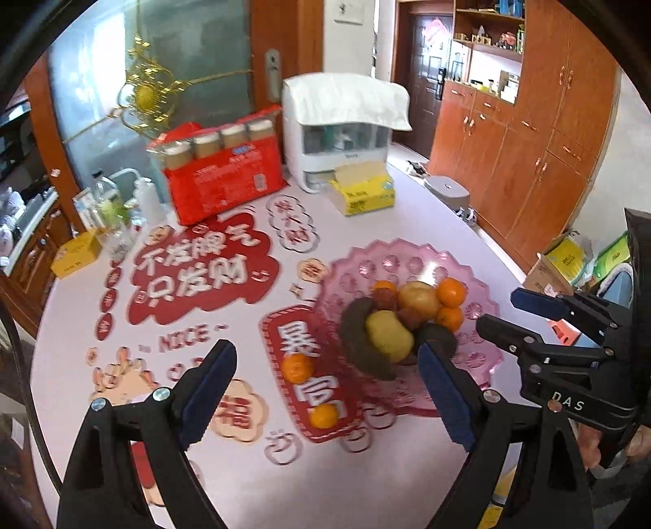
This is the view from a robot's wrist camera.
For this image, determine the depth of the spot at pixel 193,246. (in inches) Answer in a sentence.
Answer: The spot at pixel 193,246 sits 19 in from the camera.
Give me the depth of the spot at pixel 454,220. (in inches) Answer in a sentence.
Answer: Looking through the camera, the spot at pixel 454,220 is about 22 in away.
Determine whether the spot at pixel 277,81 is positioned at a distance of less than 30 in from the camera. True or false?
Answer: true
Estimate, in the real 3D scene, the distance from the spot at pixel 222,405 to the spot at pixel 403,249. (in inches) Answer in a sentence.
Answer: The Euclidean distance from the spot at pixel 222,405 to the spot at pixel 403,249 measures 14 in.
Which is closer: the spot at pixel 400,149, the spot at pixel 363,74? Answer in a sentence.
Answer: Checking the spot at pixel 400,149 against the spot at pixel 363,74, the one with less depth is the spot at pixel 363,74.
What depth would a depth sensor at the camera report for the spot at pixel 403,249 in inches? Answer in a sentence.
Answer: The estimated depth of the spot at pixel 403,249 from the camera is 16 in.
Tell me how far into the scene the spot at pixel 222,405 sits, measured from the camera. (in inches) Answer in a sentence.
Answer: From the lens, the spot at pixel 222,405 is about 11 in away.
